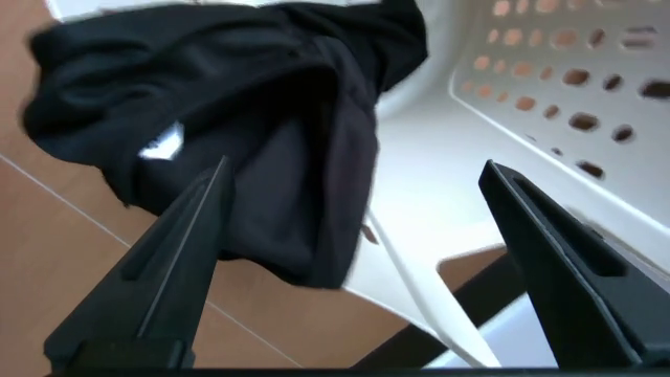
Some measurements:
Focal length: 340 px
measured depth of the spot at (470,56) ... 0.413m
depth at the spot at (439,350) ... 0.601m
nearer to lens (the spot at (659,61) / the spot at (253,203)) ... the spot at (253,203)
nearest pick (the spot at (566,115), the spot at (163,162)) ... the spot at (163,162)
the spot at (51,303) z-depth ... 0.510m
